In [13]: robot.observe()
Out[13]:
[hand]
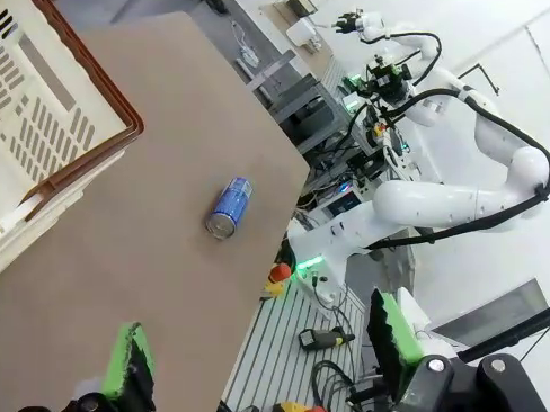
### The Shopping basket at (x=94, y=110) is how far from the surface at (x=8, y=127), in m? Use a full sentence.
From the surface at (x=8, y=127) to the Shopping basket at (x=94, y=110) it is 0.14 metres.

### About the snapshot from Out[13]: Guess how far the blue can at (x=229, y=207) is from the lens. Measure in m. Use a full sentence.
The estimated depth of the blue can at (x=229, y=207) from the camera is 0.70 metres.

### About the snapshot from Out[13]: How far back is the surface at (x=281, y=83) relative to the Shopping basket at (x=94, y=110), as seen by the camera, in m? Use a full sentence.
The distance from the camera to the surface at (x=281, y=83) minus the distance to the Shopping basket at (x=94, y=110) comes out to 3.43 metres.

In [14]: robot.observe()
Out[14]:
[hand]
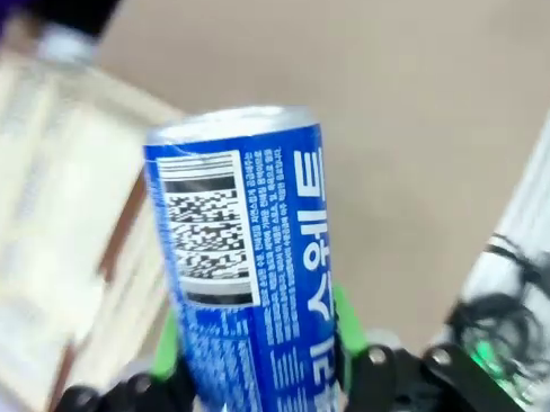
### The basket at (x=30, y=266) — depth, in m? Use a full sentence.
Measured from the camera, the basket at (x=30, y=266) is 0.58 metres away.

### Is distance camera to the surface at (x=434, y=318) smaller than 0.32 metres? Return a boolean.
false

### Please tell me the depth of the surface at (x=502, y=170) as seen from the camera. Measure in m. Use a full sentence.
The range from the camera to the surface at (x=502, y=170) is 0.45 metres.

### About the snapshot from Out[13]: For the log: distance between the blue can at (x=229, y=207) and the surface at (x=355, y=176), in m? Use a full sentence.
In the real scene, the blue can at (x=229, y=207) and the surface at (x=355, y=176) are separated by 2.58 metres, point to point.

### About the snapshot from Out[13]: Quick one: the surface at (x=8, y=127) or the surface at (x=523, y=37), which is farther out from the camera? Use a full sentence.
Checking the surface at (x=523, y=37) against the surface at (x=8, y=127), the farther from the camera turns out to be the surface at (x=523, y=37).

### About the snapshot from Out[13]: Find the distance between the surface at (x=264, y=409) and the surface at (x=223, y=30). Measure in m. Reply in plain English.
Straight-line distance, the surface at (x=264, y=409) to the surface at (x=223, y=30): 4.00 metres.

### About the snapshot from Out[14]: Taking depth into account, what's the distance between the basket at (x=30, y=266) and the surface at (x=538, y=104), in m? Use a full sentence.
Measured in 3D, the distance from the basket at (x=30, y=266) to the surface at (x=538, y=104) is 0.78 metres.

